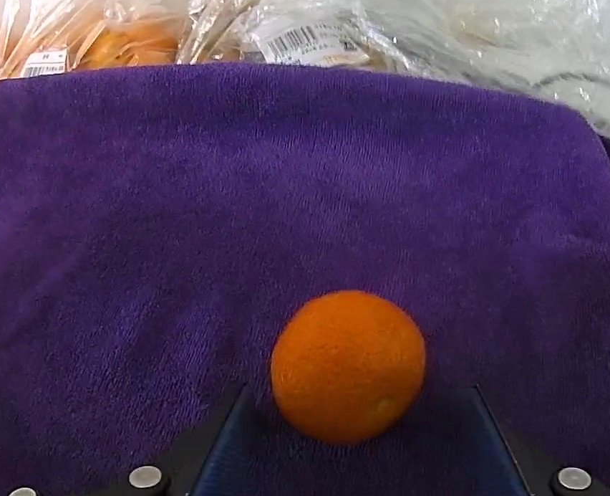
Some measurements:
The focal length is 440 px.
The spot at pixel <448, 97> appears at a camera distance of 16.7 cm.
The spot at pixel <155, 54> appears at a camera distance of 23.7 cm.
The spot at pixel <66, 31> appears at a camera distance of 24.4 cm.
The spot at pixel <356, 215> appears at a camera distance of 16.6 cm.
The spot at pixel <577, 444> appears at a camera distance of 9.7 cm.
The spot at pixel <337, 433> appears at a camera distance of 10.1 cm.
